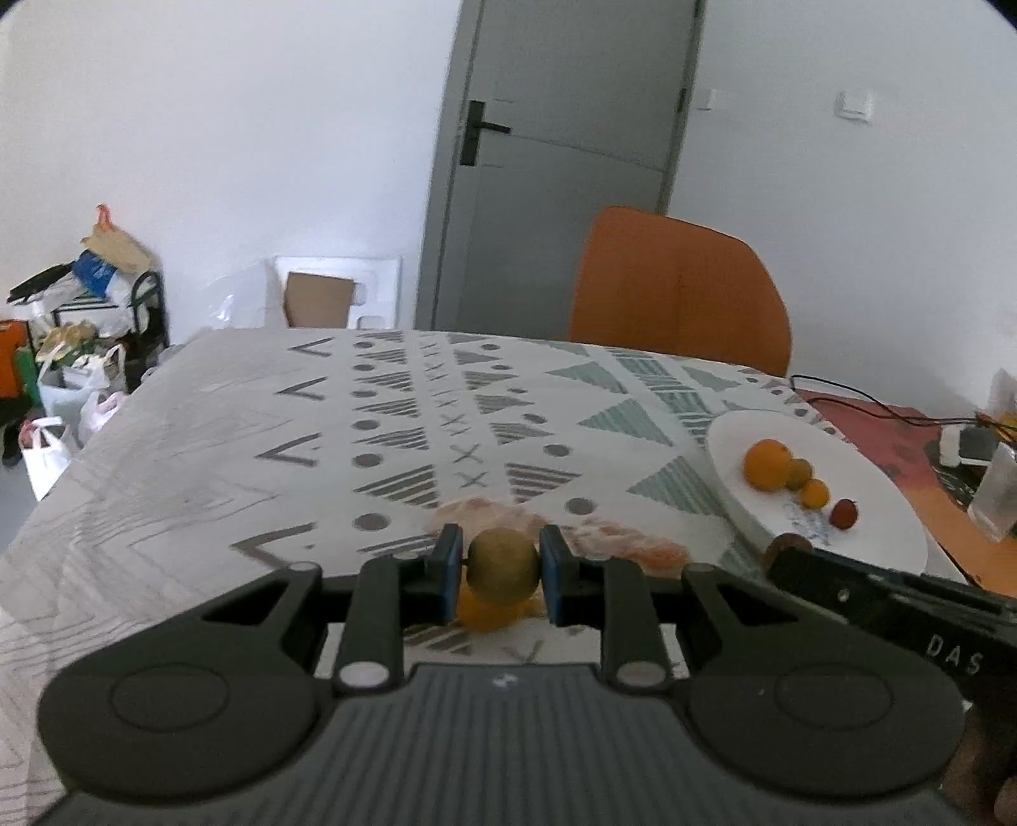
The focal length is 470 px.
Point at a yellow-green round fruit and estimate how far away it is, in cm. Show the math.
Position in the image: (503, 563)
Edges: (503, 528), (503, 604)
Span in the image = 604 - 528 = 76 px
True span: about 2.2 cm
Depth = focal length * true span / span in the image = 470 * 2.2 / 76 = 13.6 cm
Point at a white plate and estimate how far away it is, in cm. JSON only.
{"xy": [888, 534], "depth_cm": 28.1}
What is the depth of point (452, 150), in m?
1.408
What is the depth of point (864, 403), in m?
0.605
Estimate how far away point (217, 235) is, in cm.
138.0
